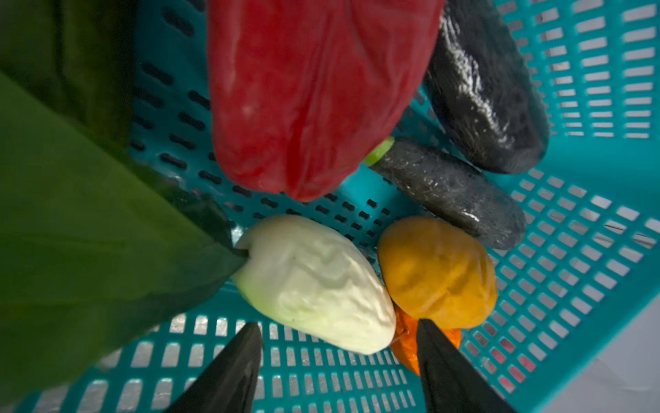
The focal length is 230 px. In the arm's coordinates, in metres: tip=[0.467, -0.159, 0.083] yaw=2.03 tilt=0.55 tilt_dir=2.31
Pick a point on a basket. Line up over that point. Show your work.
Basket: pixel (578, 280)
Going straight down, the gripper lands at: (320, 320)
Gap right in the picture: about 0.179 m
Gap up in the picture: about -0.020 m (measured in the arm's xy plane; from this camera angle, the point appears above the landing spot)
Picture right, in the arm's axes = (cos(yaw), sin(yaw)) = (cos(2.03), sin(2.03)) = (-0.443, 0.896)
Picture up, in the arm's axes = (-sin(yaw), cos(yaw)) = (-0.896, -0.443)
Move = gap right * picture right + gap up * picture up = 0.179 * (-0.443, 0.896) + (-0.020) * (-0.896, -0.443) = (-0.061, 0.169) m
Goal = tip + move = (0.467, -0.159) + (-0.061, 0.169) = (0.406, 0.010) m
Length of the move = sqrt((-0.061)^2 + 0.169^2) = 0.180 m
Lined up to begin with (within 0.02 m)? 0.180 >= 0.02, so no
